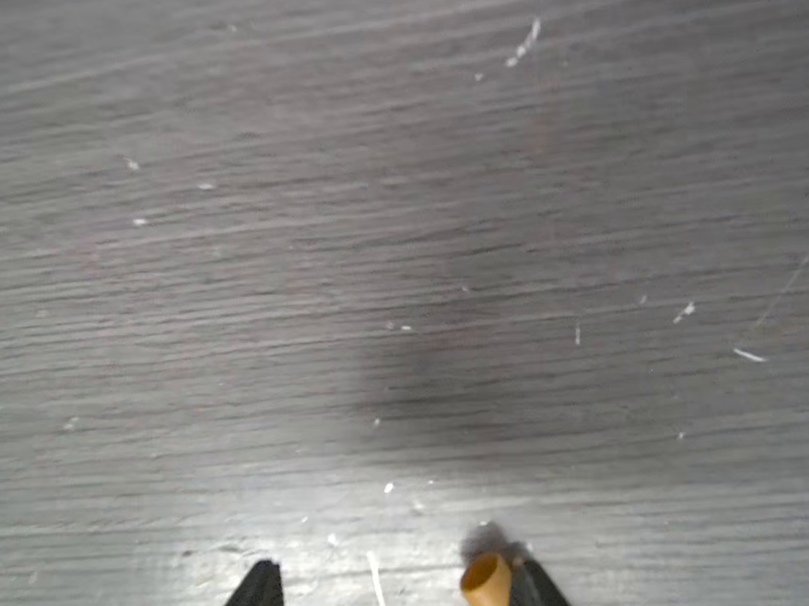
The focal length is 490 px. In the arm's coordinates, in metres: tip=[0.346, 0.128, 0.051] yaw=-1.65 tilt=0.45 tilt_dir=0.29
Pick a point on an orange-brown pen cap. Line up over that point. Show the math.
Orange-brown pen cap: pixel (487, 596)
Spot straight below the gripper: (417, 496)
Error right in the picture ≈ 0.018 m
Error up in the picture ≈ -0.018 m
Picture right, in the arm's axes = (cos(yaw), sin(yaw)) = (cos(-1.65), sin(-1.65)) = (-0.079, -0.997)
Picture up, in the arm's axes = (-sin(yaw), cos(yaw)) = (0.997, -0.079)
Move = error right × picture right + error up × picture up = 0.018 × (-0.079, -0.997) + (-0.018) × (0.997, -0.079) = (-0.019, -0.017) m
New position = tip + move = (0.346, 0.128) + (-0.019, -0.017) = (0.327, 0.111) m
Length of the move = √((-0.019)² + (-0.017)²) = 0.025 m
Already lined up (within 0.02 m)? 0.025 ≥ 0.02, so no
